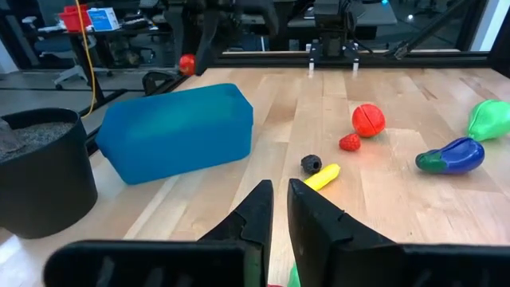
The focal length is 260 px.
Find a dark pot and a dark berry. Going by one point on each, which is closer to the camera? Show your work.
Dark pot: pixel (40, 172), depth ≈ 22.3 cm
Dark berry: pixel (316, 169), depth ≈ 30.3 cm
Depths: 22.3 < 30.3
Closer to the camera: dark pot
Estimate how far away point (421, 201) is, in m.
0.264
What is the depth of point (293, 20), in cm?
93.4
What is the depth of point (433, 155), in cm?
28.6
